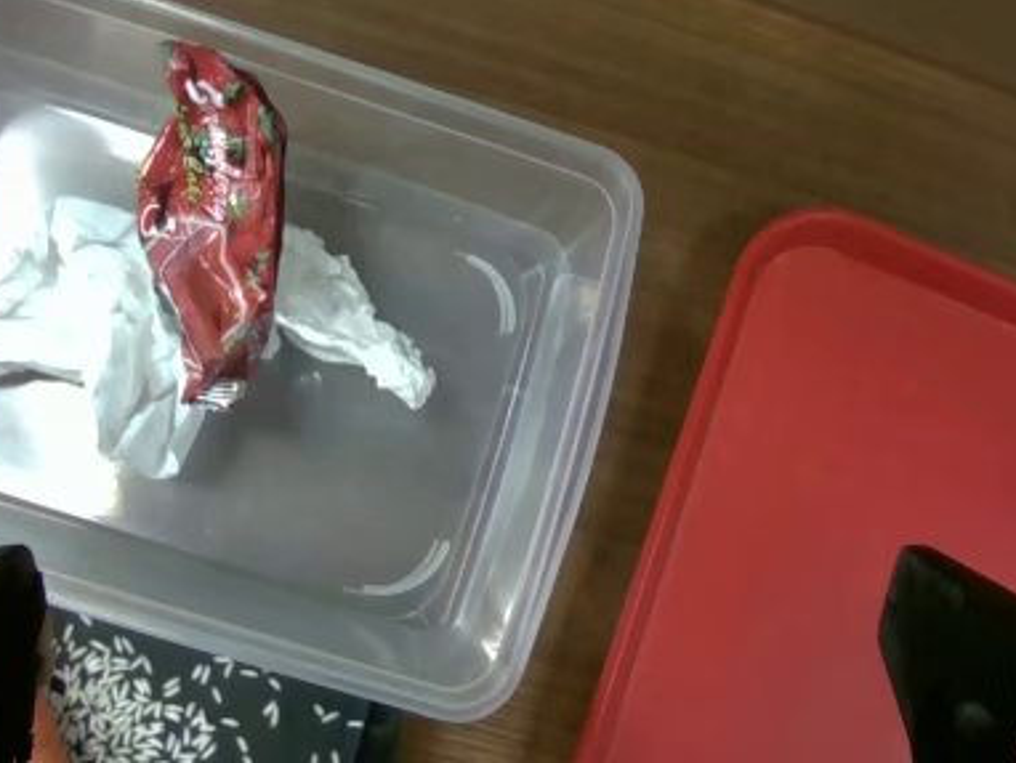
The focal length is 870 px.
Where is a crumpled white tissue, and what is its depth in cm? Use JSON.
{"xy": [57, 312], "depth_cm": 33.0}
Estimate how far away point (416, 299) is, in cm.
37.0
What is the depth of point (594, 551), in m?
0.357
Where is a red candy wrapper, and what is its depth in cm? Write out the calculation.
Location: (211, 219)
Opposite edges: (204, 399), (215, 48)
Size in pixels = sqrt((215 - 204)**2 + (399 - 48)**2) = 351 px
Real size ~ 12.3 cm
Distance = focal length * real size / size in pixels = 870 * 12.3 / 351 = 30.5 cm
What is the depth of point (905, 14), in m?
0.415
